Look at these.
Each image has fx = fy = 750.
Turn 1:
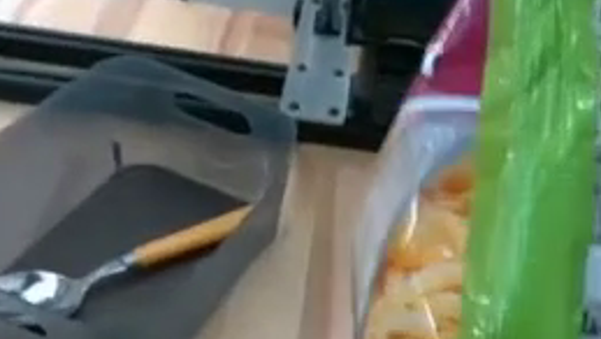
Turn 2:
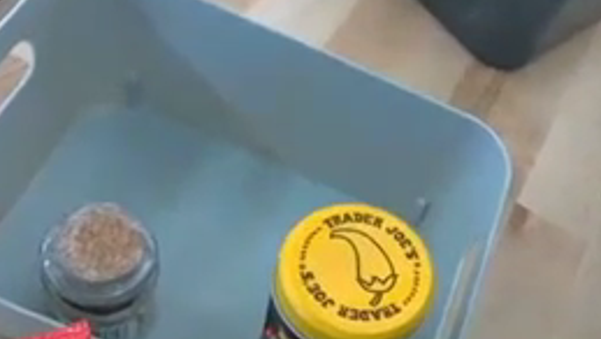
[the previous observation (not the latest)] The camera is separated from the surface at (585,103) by 0.095 metres.
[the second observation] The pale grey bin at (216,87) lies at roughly 0.350 metres from the camera.
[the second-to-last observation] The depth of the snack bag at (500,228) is 0.091 metres.
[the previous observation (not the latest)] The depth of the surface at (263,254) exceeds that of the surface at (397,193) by 0.402 metres.
